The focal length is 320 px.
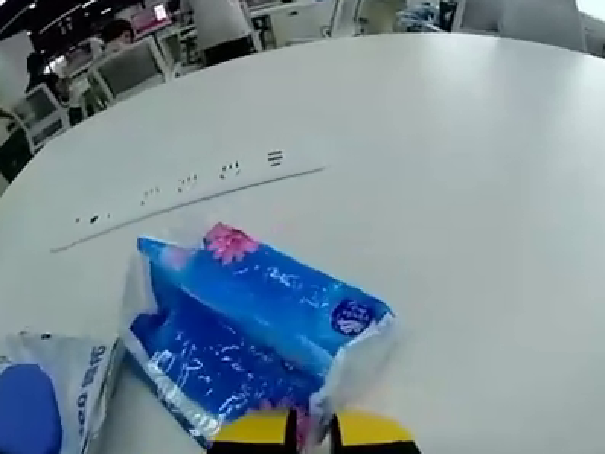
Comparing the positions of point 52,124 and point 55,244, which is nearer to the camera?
point 55,244

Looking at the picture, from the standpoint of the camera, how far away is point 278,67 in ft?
1.78

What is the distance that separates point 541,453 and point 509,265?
0.348ft

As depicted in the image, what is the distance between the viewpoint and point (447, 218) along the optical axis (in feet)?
0.64

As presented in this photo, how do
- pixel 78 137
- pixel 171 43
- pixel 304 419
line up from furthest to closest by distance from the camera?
pixel 171 43
pixel 78 137
pixel 304 419

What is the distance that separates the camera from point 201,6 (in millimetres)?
1789

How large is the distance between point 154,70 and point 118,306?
2.02 m

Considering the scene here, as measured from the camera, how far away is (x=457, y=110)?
1.014 feet

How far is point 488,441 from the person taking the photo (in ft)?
0.31

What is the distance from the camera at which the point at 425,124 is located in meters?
0.29

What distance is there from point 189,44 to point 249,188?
9.546 ft

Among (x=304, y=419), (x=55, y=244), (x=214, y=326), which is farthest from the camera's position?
(x=55, y=244)

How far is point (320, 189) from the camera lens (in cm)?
23.7

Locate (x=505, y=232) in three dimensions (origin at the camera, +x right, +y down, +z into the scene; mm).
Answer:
(128, -1, 176)

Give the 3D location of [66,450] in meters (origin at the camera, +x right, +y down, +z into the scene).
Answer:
(-0.135, 0.117, 0.110)

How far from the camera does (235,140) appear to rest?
1.080 feet

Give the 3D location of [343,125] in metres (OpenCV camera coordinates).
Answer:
(0.040, -0.102, 0.309)

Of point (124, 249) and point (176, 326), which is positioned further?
point (124, 249)

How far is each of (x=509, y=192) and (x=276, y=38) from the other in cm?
267.7

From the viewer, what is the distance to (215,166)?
0.30 meters

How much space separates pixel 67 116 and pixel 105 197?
8.350 feet

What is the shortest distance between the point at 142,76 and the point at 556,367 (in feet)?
7.29
